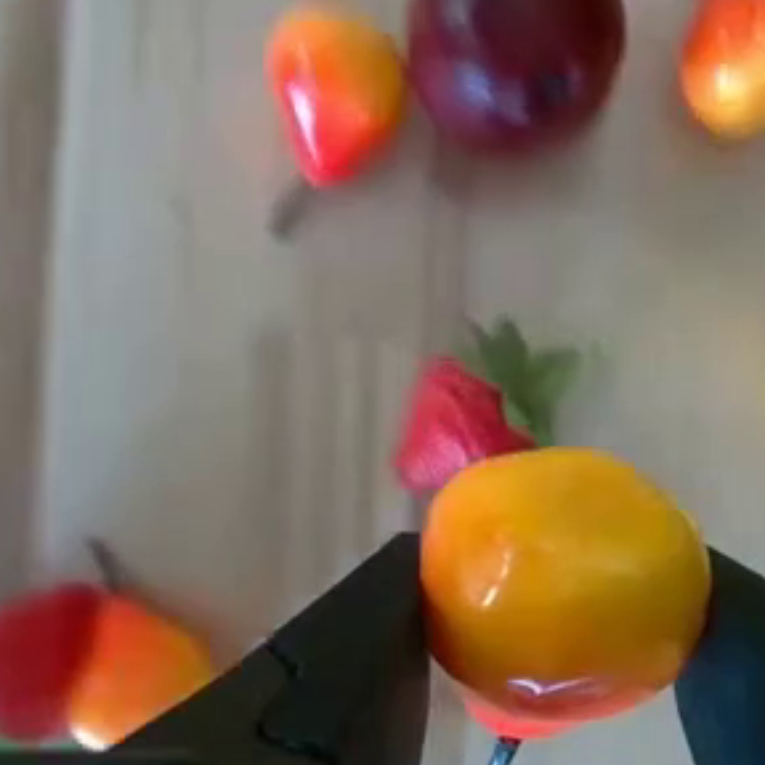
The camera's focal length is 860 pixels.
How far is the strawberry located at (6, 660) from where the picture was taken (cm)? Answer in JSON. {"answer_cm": 17.6}
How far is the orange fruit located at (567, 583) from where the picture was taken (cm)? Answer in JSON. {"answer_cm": 8.0}
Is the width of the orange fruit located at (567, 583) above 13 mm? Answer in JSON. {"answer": true}
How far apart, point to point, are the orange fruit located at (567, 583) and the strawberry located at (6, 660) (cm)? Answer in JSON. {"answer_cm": 14.5}
